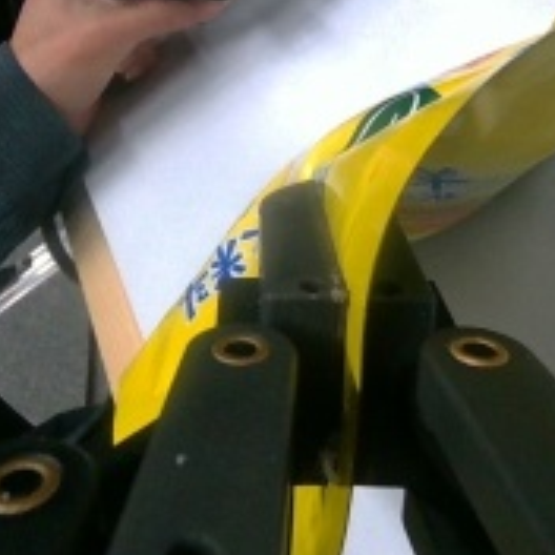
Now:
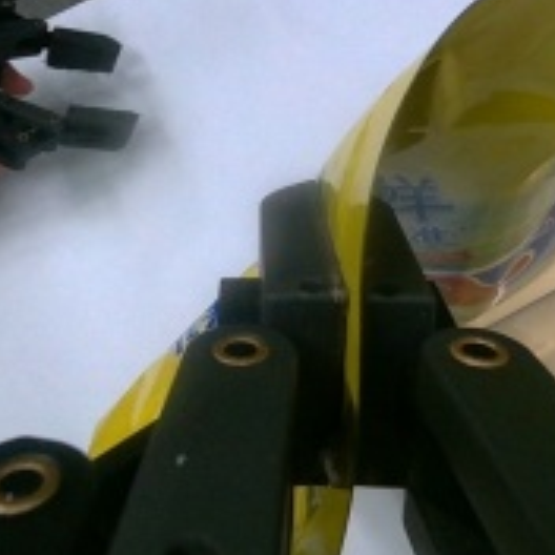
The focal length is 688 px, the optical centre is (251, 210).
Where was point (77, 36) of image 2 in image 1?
out of view
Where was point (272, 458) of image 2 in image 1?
on the gripper
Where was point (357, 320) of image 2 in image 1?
moved
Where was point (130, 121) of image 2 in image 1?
out of view
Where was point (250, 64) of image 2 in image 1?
out of view
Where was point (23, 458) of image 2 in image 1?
on the gripper
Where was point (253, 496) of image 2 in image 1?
on the gripper
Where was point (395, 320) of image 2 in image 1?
on the gripper
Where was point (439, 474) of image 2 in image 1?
on the gripper
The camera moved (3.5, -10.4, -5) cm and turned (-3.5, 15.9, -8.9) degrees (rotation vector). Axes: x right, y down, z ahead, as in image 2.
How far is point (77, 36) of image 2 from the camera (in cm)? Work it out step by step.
In image 1: out of view, so can't triangulate
Depth by eye ≈ 39.4 cm
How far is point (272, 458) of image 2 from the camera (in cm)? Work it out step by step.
In image 1: it moves with the camera, so can't triangulate
Depth by eye ≈ 5.7 cm
